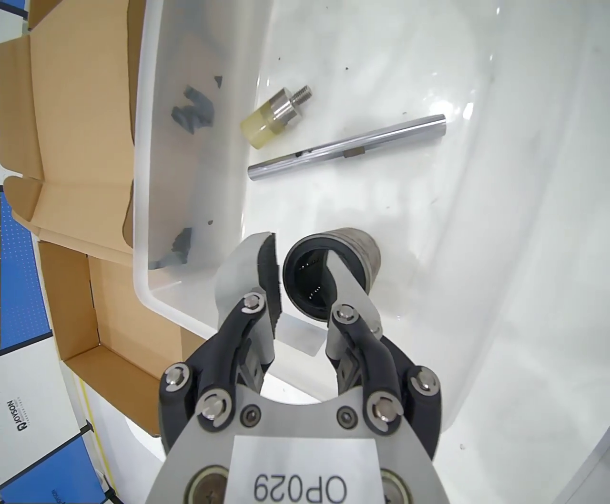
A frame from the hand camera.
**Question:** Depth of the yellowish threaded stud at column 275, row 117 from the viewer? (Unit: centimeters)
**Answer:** 18.4 centimeters

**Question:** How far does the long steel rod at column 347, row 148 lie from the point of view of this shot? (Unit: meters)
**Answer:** 0.169 meters

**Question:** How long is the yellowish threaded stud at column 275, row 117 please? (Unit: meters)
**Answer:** 0.064 meters

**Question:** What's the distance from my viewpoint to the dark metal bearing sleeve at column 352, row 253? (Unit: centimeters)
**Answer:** 12.4 centimeters

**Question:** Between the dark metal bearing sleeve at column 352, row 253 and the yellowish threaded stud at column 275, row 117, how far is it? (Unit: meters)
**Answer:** 0.135 meters

